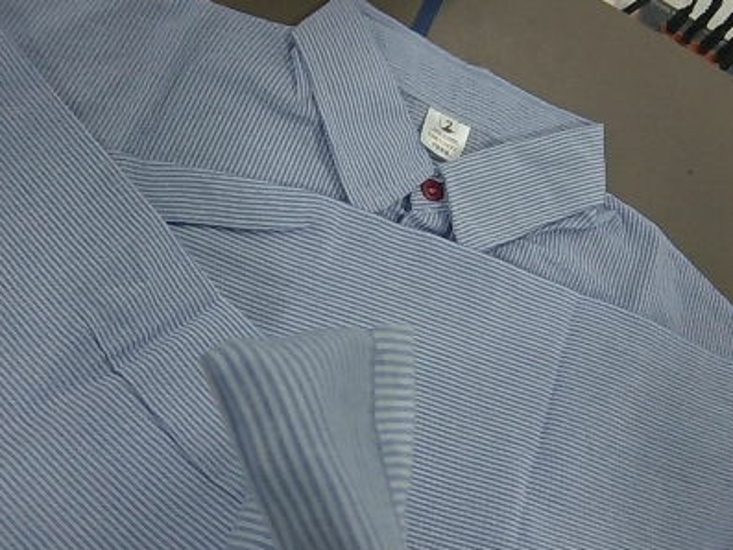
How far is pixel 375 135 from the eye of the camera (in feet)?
1.457

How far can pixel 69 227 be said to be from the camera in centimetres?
38.0

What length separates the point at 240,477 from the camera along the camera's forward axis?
0.379 metres

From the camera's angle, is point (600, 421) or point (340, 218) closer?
point (340, 218)

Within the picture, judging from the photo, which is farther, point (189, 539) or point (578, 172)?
point (578, 172)

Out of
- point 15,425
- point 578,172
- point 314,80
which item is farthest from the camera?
point 578,172

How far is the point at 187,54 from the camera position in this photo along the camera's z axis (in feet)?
1.376

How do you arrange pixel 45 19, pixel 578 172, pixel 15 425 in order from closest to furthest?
1. pixel 15 425
2. pixel 45 19
3. pixel 578 172

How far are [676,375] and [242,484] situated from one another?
246 millimetres

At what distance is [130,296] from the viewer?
0.383 m

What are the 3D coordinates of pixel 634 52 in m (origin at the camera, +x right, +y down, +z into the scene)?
(0.162, -0.134, 0.520)

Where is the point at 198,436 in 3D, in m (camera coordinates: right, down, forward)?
(-0.074, 0.071, 0.378)

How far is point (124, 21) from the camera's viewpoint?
0.414 meters

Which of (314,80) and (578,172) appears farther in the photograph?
(578,172)

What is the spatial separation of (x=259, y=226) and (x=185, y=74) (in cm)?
8.5

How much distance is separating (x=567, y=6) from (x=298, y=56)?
17.8 cm

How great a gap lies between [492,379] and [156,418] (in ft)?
0.549

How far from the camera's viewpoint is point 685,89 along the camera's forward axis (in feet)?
1.733

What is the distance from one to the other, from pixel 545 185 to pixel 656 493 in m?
0.173

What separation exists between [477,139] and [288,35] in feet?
0.377

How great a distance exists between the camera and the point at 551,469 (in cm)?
43.4

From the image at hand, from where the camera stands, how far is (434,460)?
41.6 cm

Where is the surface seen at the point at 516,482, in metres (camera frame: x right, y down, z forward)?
(0.073, 0.102, 0.424)
